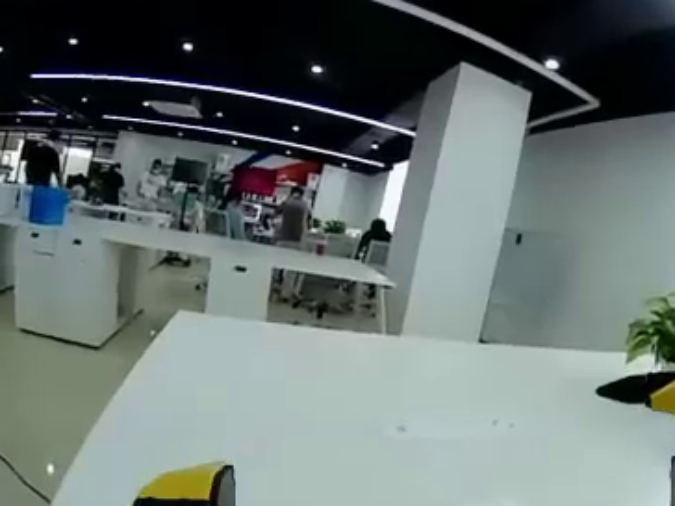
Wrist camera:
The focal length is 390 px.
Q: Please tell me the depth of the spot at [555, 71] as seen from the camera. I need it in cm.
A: 250.1 centimetres
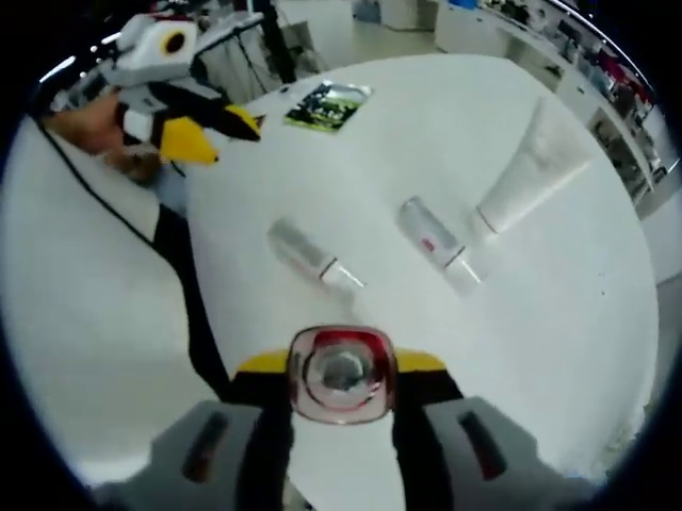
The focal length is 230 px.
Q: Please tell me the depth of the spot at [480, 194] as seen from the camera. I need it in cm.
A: 26.0 centimetres
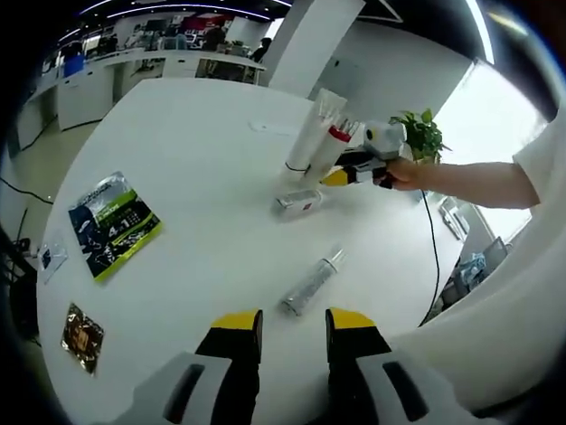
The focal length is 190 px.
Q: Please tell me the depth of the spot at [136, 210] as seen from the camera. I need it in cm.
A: 20.4 centimetres
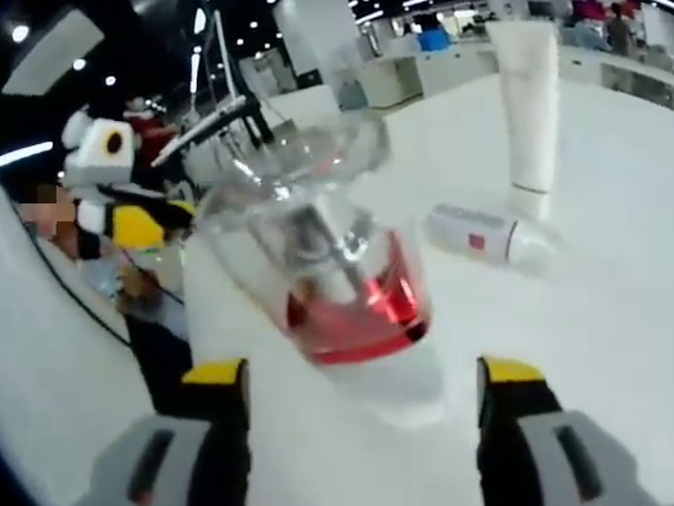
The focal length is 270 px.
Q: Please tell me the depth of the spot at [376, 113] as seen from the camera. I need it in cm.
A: 318.4 centimetres
